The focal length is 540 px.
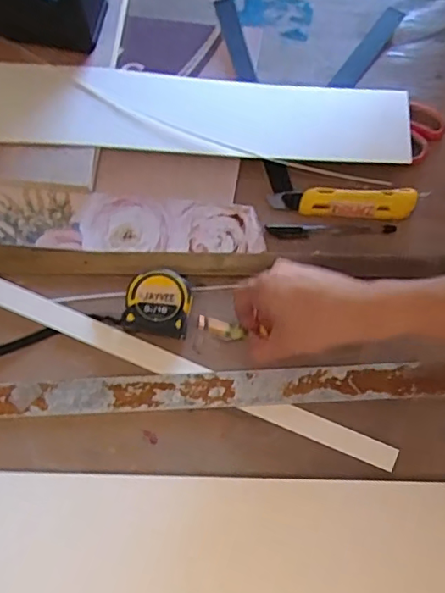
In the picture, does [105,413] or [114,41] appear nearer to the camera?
[105,413]

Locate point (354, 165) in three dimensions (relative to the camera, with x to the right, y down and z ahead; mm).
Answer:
(149, -143, 637)

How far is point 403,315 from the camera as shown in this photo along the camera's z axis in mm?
417

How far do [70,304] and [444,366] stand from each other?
406mm

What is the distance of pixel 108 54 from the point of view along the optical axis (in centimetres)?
69.8

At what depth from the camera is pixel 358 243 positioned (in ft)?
2.02

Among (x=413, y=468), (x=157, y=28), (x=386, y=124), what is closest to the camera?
(x=413, y=468)

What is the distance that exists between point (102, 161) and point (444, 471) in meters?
0.50

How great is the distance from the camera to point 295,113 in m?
0.66

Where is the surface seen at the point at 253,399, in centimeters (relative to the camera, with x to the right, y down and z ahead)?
(3.2, 10.8, 55.3)

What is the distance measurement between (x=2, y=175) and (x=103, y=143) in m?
0.12

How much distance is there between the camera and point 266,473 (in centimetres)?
53.0

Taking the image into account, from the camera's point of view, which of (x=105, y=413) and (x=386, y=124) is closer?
(x=105, y=413)

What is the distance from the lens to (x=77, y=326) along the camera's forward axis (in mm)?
583

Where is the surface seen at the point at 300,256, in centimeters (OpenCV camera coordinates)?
(8.7, -4.2, 61.5)

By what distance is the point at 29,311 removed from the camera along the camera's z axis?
58.8cm

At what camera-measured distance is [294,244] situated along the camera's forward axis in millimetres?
619

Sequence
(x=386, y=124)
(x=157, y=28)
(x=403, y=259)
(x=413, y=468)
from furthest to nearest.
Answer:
1. (x=157, y=28)
2. (x=386, y=124)
3. (x=403, y=259)
4. (x=413, y=468)

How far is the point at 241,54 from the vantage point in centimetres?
70.0

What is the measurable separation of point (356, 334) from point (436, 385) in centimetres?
18.2

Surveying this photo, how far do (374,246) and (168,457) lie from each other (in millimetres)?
322

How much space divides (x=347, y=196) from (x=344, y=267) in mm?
80

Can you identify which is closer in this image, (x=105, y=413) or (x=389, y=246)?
(x=105, y=413)
